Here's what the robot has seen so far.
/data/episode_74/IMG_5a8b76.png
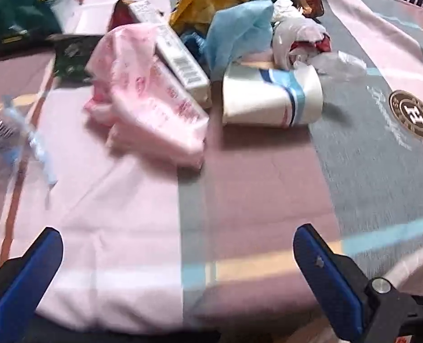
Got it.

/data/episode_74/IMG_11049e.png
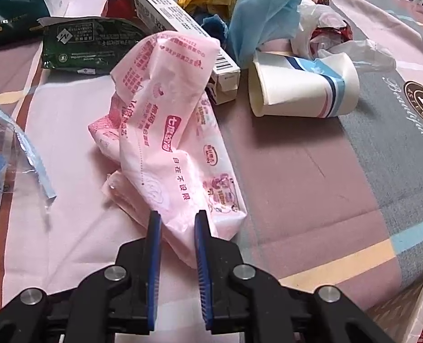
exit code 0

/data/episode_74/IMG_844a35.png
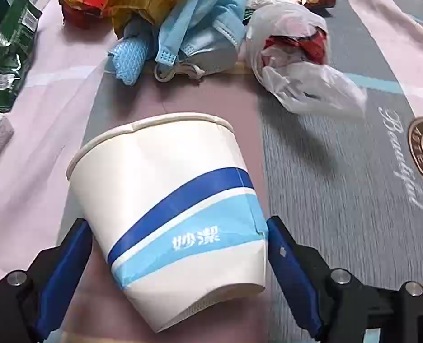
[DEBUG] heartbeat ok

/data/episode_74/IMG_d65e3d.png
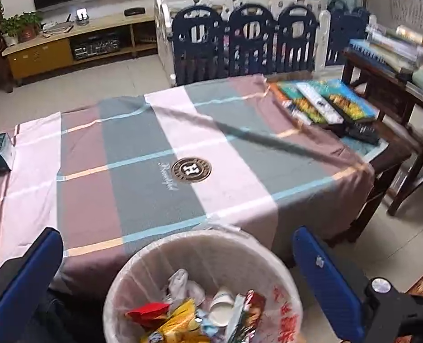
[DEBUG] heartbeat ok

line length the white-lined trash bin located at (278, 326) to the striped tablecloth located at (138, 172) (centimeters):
41
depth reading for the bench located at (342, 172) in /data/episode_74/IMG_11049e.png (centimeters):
19
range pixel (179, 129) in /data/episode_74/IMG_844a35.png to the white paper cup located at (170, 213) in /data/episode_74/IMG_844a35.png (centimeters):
4
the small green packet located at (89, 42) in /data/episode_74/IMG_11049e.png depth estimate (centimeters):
21
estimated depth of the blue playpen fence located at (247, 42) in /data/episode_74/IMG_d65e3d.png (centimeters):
174
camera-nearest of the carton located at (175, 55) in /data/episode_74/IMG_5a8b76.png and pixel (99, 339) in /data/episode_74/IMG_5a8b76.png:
pixel (99, 339) in /data/episode_74/IMG_5a8b76.png
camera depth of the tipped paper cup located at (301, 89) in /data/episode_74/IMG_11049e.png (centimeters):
18
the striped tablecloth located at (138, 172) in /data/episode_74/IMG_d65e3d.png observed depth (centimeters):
58
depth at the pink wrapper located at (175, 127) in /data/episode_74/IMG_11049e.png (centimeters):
15
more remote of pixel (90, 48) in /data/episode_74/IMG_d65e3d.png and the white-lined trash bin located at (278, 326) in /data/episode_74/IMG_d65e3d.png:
pixel (90, 48) in /data/episode_74/IMG_d65e3d.png
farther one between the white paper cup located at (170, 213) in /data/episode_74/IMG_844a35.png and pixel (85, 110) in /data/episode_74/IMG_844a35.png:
pixel (85, 110) in /data/episode_74/IMG_844a35.png
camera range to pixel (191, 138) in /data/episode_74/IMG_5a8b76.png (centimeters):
20
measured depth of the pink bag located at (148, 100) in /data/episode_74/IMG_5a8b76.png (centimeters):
21
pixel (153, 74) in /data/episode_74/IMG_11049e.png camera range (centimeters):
14
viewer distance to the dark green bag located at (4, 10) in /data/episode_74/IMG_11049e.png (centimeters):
21
